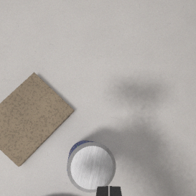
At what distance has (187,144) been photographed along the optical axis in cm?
37.8

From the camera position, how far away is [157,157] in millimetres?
367

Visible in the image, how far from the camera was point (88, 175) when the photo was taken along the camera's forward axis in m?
0.22

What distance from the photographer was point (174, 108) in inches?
15.24

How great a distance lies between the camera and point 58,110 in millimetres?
340

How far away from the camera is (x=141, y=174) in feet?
1.18

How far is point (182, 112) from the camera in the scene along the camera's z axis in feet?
1.27
